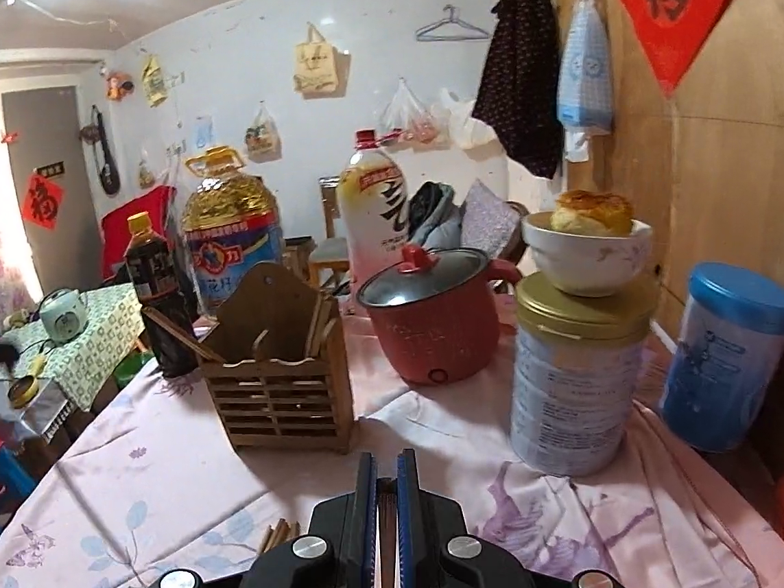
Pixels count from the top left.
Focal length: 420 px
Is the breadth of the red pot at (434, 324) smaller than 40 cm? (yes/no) Yes.
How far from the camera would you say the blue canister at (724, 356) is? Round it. 31 cm.
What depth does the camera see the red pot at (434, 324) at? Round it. 47 cm.
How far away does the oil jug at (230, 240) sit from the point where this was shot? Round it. 60 cm.
